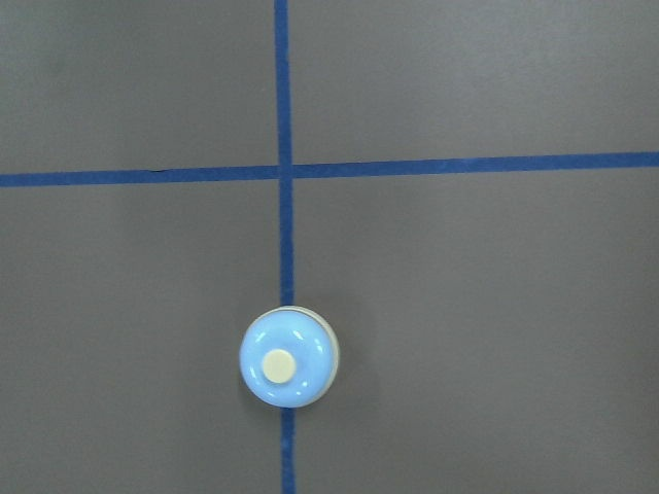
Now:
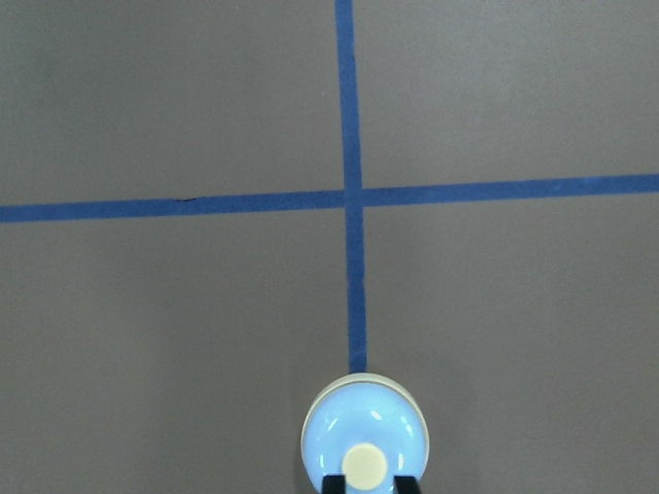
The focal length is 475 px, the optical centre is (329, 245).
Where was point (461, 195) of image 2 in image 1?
[368, 170]
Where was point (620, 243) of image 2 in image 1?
[488, 208]
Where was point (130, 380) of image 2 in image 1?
[116, 309]
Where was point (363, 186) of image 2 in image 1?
[293, 163]
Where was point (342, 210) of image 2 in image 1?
[276, 181]
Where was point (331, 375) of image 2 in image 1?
[266, 306]
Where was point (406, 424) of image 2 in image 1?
[311, 337]
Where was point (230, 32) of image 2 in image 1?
[194, 41]
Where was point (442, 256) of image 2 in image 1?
[352, 217]
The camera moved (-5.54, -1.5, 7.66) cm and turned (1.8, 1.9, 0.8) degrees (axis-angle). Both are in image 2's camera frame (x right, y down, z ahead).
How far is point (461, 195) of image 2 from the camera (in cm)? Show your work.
Match in image 1: (368, 170)
Lens distortion: small
Without the rotation = (368, 170) rotated by (-1.8, -1.9, -0.8) degrees = (351, 185)
Disparity in x = 351 − 461 = -110 px
Pixels from centre = 351 − 329 = 22 px
Depth = (focal length × move right − pixels from centre × move ahead) ÷ disparity = (475 × (-5.54) − 22 × 7.66) ÷ (-110) = (-2631.5 − 168.52) ÷ (-110) = -2800.02 ÷ (-110) = 25.5 cm
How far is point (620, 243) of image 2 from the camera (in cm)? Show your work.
Match in image 1: (488, 208)
Lens distortion: small
Without the rotation = (488, 208) rotated by (-1.8, -1.9, -0.8) degrees = (470, 221)
Disparity in x = 470 − 620 = -150 px
Pixels from centre = 470 − 329 = 141 px
Depth = (focal length × move right − pixels from centre × move ahead) ÷ disparity = (475 × (-5.54) − 141 × 7.66) ÷ (-150) = (-2631.5 − 1080.06) ÷ (-150) = -3711.56 ÷ (-150) = 24.7 cm
